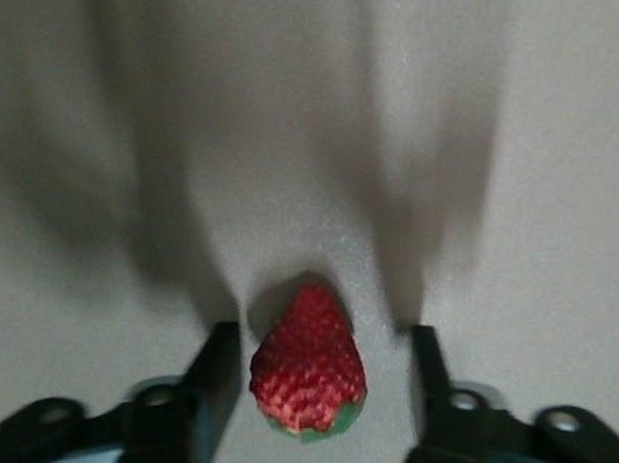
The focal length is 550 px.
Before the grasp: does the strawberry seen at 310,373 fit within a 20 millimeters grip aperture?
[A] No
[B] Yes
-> A
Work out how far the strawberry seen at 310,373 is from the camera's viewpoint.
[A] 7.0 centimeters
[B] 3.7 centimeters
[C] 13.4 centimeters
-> C
